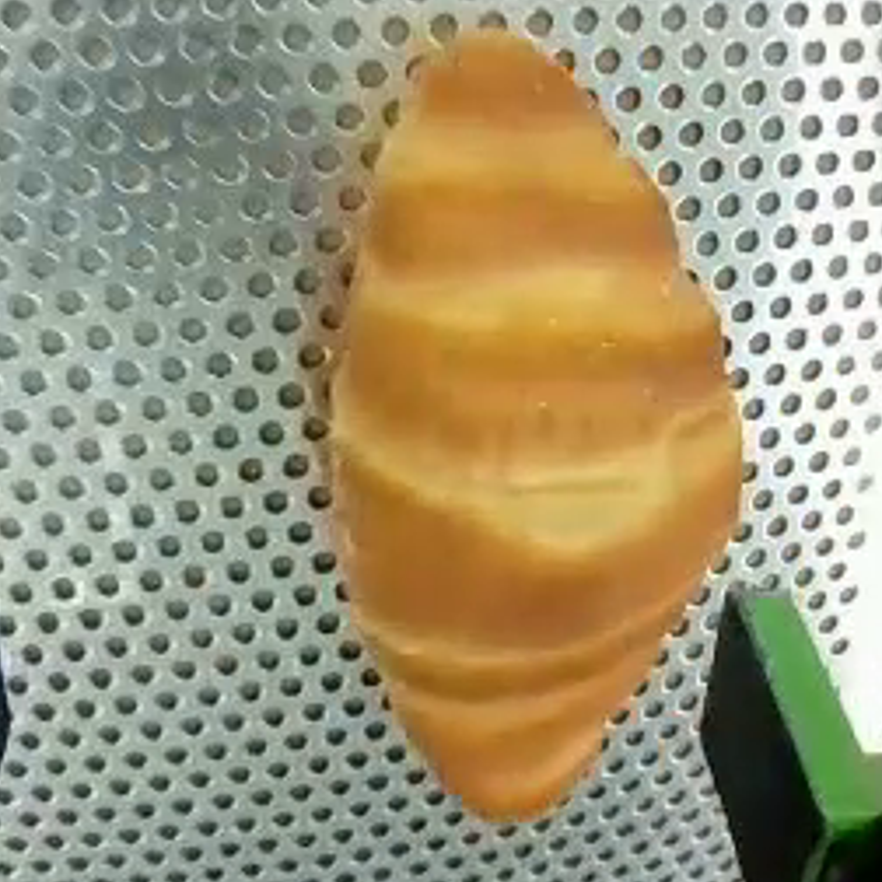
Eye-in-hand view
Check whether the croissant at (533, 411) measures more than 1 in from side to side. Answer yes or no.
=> Yes.
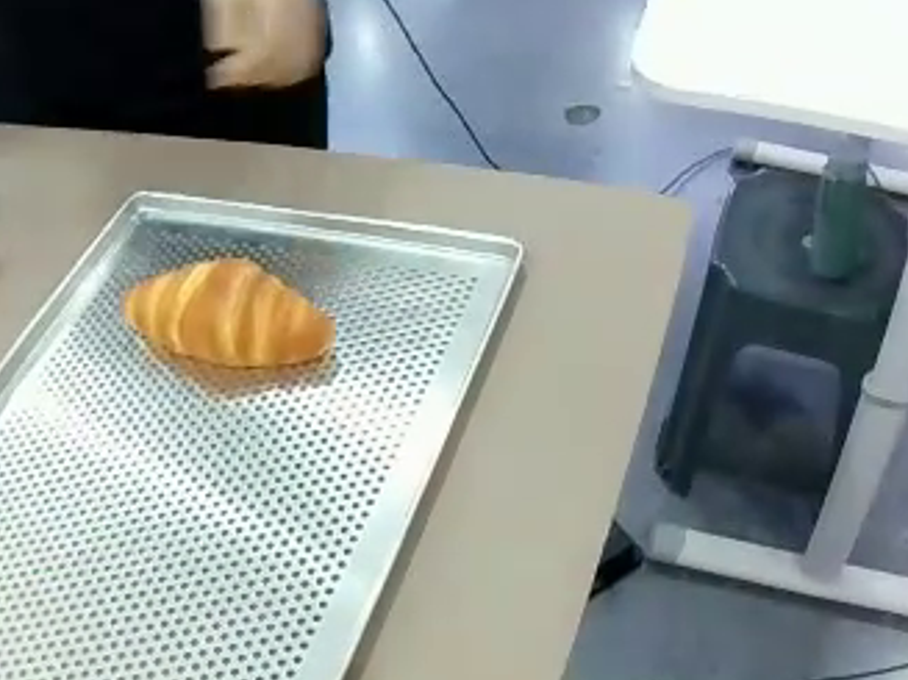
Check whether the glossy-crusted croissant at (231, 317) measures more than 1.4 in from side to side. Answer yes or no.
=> Yes.
